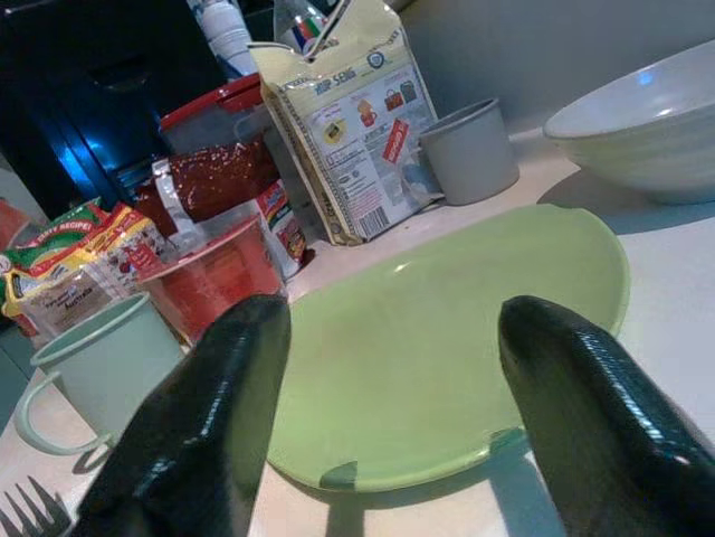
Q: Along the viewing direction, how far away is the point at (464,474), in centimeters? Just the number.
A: 16.6
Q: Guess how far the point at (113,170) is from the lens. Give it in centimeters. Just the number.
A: 57.8
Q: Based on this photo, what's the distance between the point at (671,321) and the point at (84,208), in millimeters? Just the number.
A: 585
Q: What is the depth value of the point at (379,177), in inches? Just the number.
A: 19.3
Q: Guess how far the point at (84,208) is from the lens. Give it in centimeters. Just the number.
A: 53.5
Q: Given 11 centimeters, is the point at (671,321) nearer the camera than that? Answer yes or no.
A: no
